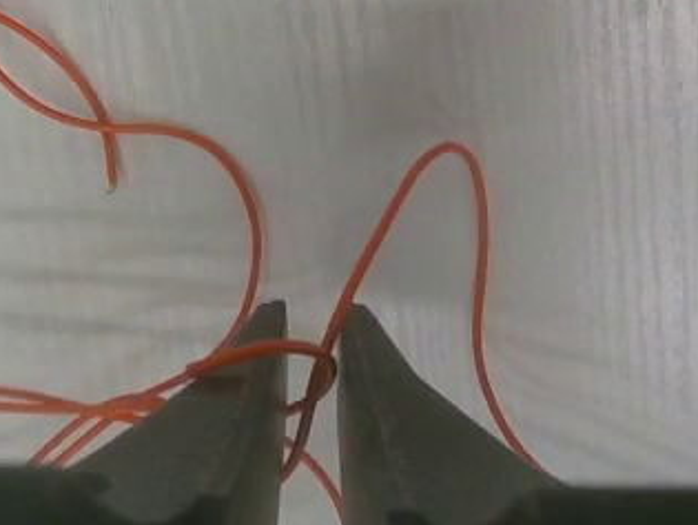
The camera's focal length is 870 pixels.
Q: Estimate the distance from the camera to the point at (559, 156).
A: 168 millimetres
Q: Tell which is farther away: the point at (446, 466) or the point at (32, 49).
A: The point at (32, 49)
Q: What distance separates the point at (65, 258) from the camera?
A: 191 millimetres
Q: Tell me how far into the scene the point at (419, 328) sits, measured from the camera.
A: 184 millimetres
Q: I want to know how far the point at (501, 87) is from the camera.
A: 166 millimetres
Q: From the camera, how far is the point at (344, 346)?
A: 131 millimetres
